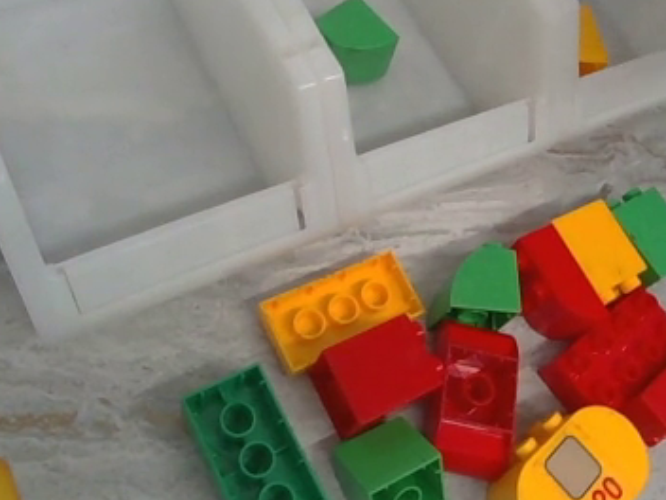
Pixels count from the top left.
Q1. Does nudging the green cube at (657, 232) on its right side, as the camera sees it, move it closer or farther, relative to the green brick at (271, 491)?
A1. Closer.

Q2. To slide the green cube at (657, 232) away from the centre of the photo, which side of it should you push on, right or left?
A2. Left.

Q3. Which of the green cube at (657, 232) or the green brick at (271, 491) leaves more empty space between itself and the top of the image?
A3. The green brick.

